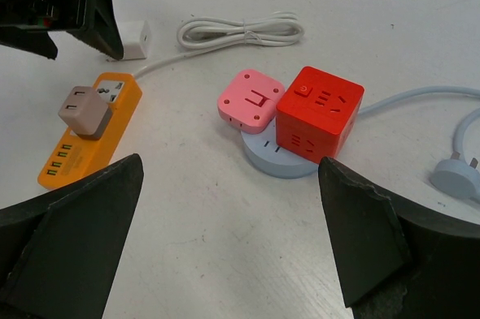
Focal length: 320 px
Operator: Is the red cube at pixel x=317, y=109 found to the left or right of the orange power strip at pixel x=76, y=157 in this wrist-cam image?
Robot: right
Operator: Ignoring horizontal offset, is the orange power strip at pixel x=76, y=157 down or up from the red cube at pixel x=317, y=109 in the frame?
Robot: down
